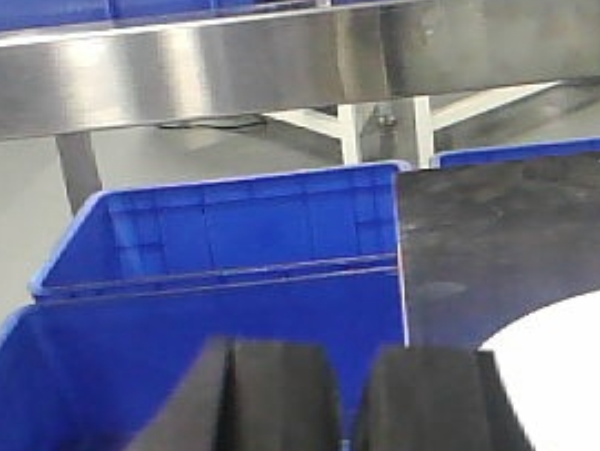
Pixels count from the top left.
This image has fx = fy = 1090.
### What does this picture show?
A gripper's dark fingers point toward blue plastic bins beside a dark surface with a white rounded object on it, with a shiny metal beam behind.

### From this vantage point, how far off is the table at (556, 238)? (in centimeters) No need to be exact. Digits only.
55

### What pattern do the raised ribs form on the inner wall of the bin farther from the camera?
a grid

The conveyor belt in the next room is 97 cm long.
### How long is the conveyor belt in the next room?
97 cm

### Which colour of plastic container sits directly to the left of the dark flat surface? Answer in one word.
Blue

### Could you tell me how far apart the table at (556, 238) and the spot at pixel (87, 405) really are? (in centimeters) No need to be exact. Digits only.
82

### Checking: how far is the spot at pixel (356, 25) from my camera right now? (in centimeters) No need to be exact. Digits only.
65

